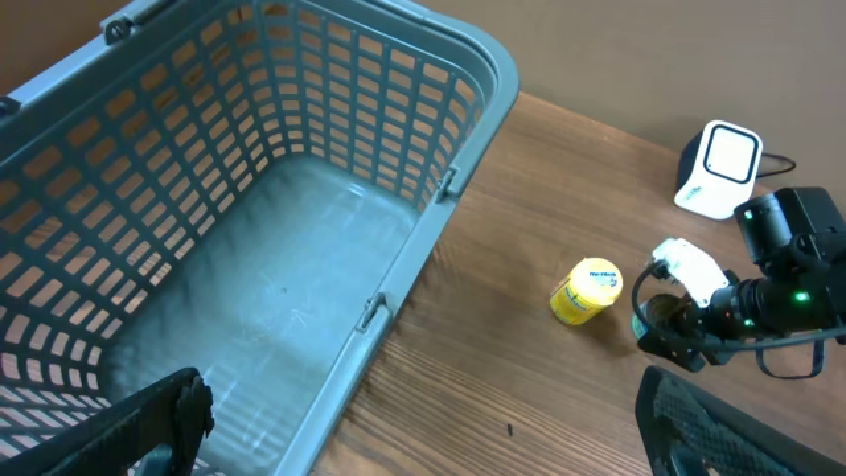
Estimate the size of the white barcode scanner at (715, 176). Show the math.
Real span ≈ 14.0 cm
Endpoints: (706, 214), (729, 123)
Span in pixels = √((729 − 706)² + (214 − 123)²) = 94 px
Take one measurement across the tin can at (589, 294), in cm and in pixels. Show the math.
Real span ≈ 5.4 cm
Endpoints: (568, 273), (603, 309)
Span in pixels = √((603 − 568)² + (309 − 273)²) = 50 px
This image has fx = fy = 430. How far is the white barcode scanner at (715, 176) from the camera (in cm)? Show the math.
Depth = focal length × real span ÷ span in pixels = 430 × 14.0 ÷ 94 = 64.0 cm
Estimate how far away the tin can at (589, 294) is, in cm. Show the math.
Depth = focal length × real span ÷ span in pixels = 430 × 5.4 ÷ 50 = 46.4 cm
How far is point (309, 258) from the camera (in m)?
0.519
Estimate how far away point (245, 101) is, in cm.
47.1
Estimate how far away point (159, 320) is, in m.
0.459
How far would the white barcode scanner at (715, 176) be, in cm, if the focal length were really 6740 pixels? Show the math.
Depth = focal length × real span ÷ span in pixels = 6740 × 14.0 ÷ 94 = 1003.8 cm
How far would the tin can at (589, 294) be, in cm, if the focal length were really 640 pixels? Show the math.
Depth = focal length × real span ÷ span in pixels = 640 × 5.4 ÷ 50 = 69.1 cm
